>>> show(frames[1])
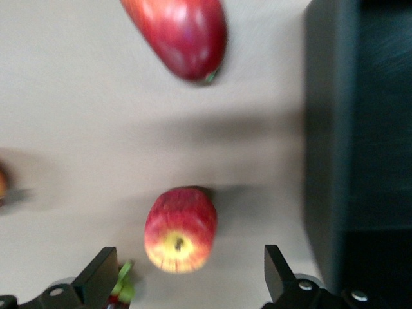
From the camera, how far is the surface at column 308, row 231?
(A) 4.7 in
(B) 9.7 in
B
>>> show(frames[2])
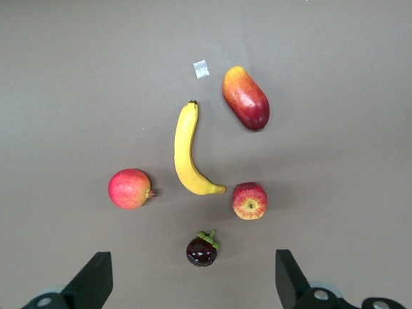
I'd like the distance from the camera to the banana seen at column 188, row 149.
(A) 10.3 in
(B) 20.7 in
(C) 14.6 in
B
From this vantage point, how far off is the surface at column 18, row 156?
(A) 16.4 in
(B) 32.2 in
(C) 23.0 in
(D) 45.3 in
C
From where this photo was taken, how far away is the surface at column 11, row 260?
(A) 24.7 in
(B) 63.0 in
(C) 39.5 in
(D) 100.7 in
A
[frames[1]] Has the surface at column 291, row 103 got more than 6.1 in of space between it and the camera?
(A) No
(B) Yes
B
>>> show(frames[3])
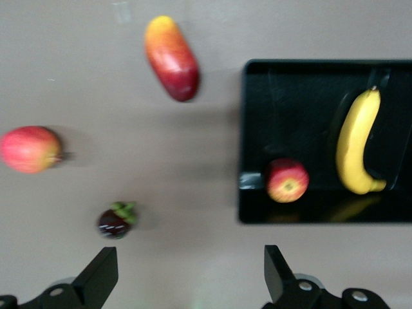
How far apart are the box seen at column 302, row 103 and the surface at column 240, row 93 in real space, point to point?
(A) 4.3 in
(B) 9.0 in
A
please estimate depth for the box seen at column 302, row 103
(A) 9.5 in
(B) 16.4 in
B
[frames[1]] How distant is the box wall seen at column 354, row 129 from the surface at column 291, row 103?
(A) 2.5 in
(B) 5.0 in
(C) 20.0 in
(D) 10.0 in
A
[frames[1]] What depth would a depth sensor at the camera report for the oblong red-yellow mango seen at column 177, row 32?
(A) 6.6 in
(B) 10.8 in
A
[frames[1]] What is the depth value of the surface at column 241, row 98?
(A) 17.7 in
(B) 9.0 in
B
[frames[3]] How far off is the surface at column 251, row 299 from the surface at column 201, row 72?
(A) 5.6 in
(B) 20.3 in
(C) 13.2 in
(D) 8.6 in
B
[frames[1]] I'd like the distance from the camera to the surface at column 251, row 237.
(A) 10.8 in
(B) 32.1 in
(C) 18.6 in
A
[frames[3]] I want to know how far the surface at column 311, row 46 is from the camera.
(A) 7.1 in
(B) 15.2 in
B
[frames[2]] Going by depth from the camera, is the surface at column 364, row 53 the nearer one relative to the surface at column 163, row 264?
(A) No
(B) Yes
B
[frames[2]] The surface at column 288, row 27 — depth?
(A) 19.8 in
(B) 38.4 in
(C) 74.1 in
A
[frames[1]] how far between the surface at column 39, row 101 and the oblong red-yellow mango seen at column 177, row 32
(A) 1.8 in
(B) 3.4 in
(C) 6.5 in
C
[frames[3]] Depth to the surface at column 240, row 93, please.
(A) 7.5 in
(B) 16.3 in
B
